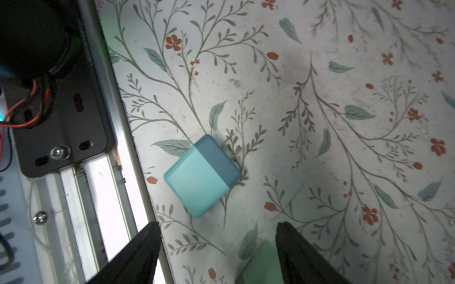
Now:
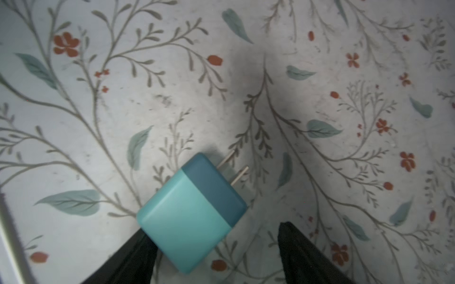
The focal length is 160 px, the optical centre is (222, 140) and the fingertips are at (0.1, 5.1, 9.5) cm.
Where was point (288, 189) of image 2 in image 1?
[327, 157]
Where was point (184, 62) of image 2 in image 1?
[250, 56]
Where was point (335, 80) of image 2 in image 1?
[370, 74]
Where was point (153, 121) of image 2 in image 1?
[227, 97]
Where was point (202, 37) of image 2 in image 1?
[263, 38]
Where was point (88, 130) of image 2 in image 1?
[185, 100]
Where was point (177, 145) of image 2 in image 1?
[243, 115]
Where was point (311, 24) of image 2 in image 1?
[350, 29]
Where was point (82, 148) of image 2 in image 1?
[181, 111]
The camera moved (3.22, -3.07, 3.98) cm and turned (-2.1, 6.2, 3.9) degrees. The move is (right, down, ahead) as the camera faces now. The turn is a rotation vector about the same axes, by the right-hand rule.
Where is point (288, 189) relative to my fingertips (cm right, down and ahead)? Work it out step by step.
Match in image 1: (327, 157)
Lens distortion: small
Without the rotation = (327, 157) rotated by (2.1, -6.2, -3.9) degrees = (304, 144)
Shift in y = 144 - 189 = -45 px
Pixels from centre = 144 - 140 = 4 px
Depth = (focal length × move down - pixels from centre × move ahead) / shift = (160 × (-3.07) - 4 × 3.98) / (-45) = (-491.2 - 15.92) / (-45) = -507.12 / (-45) = 11.3 cm
Right of the camera ≈ 4.7 cm
Down from the camera ≈ 3.3 cm
Offset = (right, down, depth) - fingertips = (4.7, 3.3, 11.3) - (0.1, 5.1, 9.5) = (4.6, -1.8, 1.8) cm
If I closed now, would that point be between the fingertips? no
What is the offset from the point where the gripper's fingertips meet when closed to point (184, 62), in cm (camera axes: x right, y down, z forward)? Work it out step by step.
Match in image 1: (250, 56)
Lens distortion: small
Without the rotation = (250, 56) rotated by (2.1, -6.2, -3.9) degrees = (227, 48)
Shift in x = 227 - 184 = 43 px
Pixels from centre = 227 - 222 = 5 px
Depth = (focal length × move right - pixels from centre × move ahead) / shift = (160 × 3.22 - 5 × 3.98) / 43 = (515.2 - 19.9) / 43 = 495.3 / 43 = 11.5 cm
Right of the camera ≈ -2.8 cm
Down from the camera ≈ -5.2 cm
Offset = (right, down, depth) - fingertips = (-2.8, -5.2, 11.5) - (0.1, 5.1, 9.5) = (-2.9, -10.3, 2.0) cm
If I closed now, would that point be between the fingertips? no
